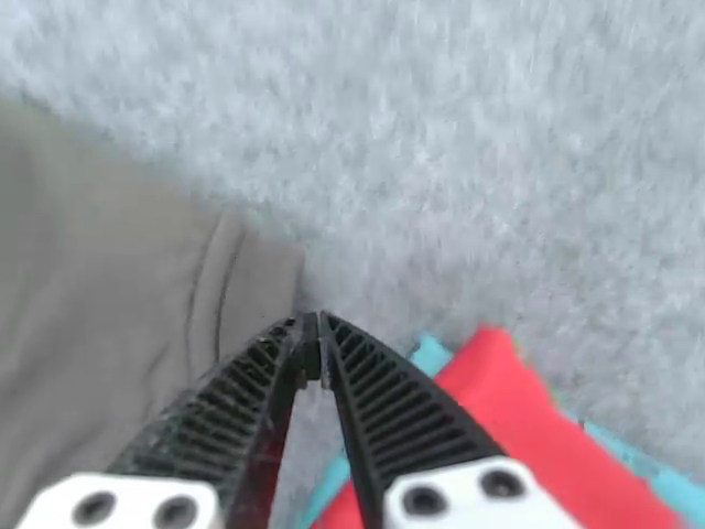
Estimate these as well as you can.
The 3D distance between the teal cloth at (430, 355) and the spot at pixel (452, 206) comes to 52 millimeters.
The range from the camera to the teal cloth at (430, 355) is 168 millimeters.
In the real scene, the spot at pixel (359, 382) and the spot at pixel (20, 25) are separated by 138 millimeters, point to point.
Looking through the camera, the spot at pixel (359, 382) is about 104 millimeters away.
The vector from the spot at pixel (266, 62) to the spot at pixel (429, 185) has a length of 66 millimeters.
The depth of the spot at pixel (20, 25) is 142 millimeters.
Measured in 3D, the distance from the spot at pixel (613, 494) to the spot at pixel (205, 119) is 177 millimeters.
